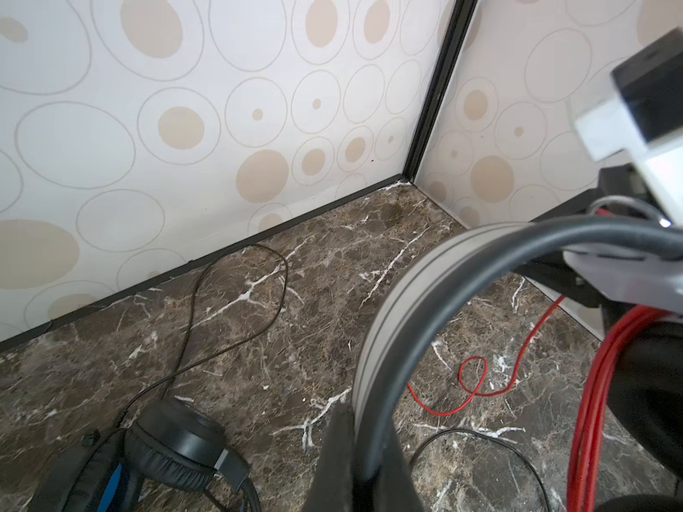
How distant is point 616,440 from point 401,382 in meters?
0.595

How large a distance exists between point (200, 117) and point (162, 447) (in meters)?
0.376

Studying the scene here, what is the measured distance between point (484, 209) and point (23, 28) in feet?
2.517

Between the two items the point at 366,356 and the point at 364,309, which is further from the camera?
the point at 364,309

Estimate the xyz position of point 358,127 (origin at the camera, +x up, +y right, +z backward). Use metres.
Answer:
(0.256, 0.039, -0.611)

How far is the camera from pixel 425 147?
29.68 inches

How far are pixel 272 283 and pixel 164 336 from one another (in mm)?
173

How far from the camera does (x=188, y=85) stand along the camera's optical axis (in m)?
0.382

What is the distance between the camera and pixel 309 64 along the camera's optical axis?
457mm

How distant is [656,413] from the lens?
11.9 cm

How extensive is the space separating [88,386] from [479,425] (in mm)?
539

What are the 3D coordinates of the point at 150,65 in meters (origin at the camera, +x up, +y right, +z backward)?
(0.207, -0.219, -0.347)

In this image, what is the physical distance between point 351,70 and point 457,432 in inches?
22.67

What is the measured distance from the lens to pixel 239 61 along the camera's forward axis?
0.399 metres

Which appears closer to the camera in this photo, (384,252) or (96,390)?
(96,390)

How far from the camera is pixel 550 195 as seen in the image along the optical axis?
0.559m

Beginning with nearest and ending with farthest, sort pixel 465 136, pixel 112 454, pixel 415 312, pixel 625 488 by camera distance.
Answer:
pixel 415 312
pixel 112 454
pixel 625 488
pixel 465 136

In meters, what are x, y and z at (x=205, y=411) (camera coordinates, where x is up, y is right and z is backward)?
(-0.192, -0.177, -0.392)

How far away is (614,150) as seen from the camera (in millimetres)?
132

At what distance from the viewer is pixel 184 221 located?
0.504m

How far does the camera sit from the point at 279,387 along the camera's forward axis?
0.418 metres

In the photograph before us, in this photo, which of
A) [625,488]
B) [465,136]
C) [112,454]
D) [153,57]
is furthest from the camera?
[465,136]

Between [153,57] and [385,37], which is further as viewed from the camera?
[385,37]
